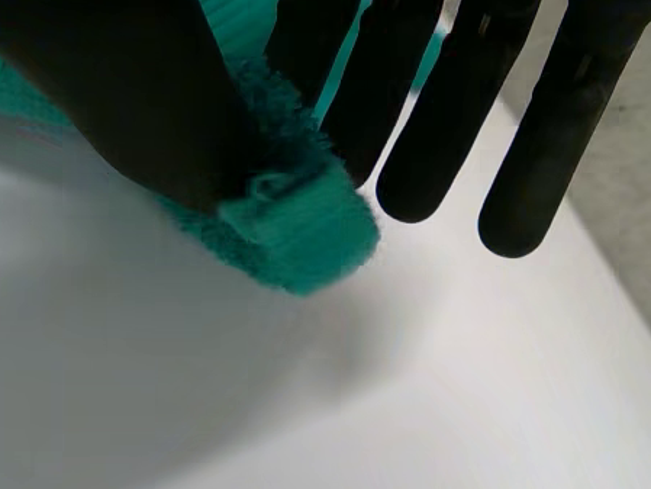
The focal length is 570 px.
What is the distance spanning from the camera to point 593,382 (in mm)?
308

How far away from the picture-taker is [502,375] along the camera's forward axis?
237 millimetres

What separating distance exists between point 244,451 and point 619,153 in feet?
1.52

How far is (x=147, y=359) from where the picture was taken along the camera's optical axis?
13.0 centimetres

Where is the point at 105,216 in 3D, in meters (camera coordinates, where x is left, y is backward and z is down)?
(0.056, -0.145, -0.007)

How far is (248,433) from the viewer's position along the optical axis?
137mm

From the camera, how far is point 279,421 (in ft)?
0.47

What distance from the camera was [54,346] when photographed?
11.9cm

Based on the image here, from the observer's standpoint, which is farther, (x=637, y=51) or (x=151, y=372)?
(x=637, y=51)

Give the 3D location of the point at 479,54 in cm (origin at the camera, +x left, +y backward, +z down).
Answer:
(-3.4, -12.5, -4.2)

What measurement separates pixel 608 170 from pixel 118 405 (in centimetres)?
48.3

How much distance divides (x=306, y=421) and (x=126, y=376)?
0.05 meters

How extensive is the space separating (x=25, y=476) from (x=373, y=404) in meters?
0.10

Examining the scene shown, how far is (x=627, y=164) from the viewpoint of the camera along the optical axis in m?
0.48

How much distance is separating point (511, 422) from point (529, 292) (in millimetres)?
112

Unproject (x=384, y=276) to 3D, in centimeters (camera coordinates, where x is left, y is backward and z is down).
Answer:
(-2.2, -21.5, 1.2)

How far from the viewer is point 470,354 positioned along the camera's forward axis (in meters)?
0.23

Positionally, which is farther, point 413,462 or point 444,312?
point 444,312

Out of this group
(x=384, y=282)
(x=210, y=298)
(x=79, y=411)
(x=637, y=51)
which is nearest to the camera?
(x=79, y=411)

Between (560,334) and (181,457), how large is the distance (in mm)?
249

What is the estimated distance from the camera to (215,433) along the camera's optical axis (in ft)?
0.43

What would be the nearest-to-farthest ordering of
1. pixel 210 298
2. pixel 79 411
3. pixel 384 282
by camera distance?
1. pixel 79 411
2. pixel 210 298
3. pixel 384 282
